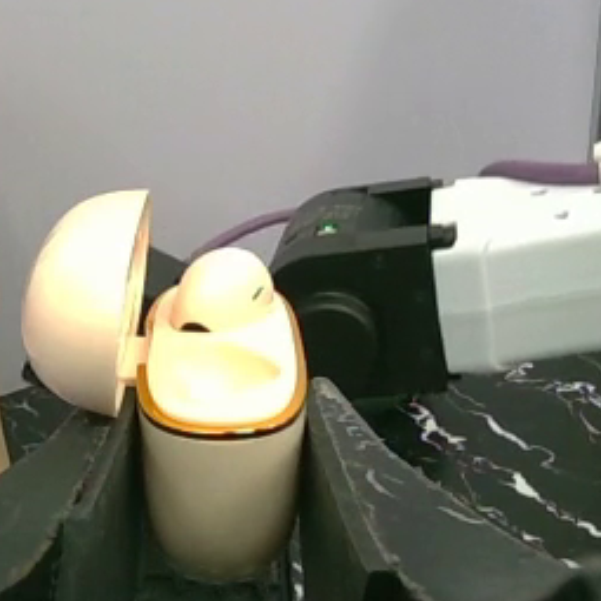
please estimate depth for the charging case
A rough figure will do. About 11 centimetres.
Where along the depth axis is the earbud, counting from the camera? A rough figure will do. Close to 13 centimetres.
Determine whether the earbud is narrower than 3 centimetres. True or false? True.
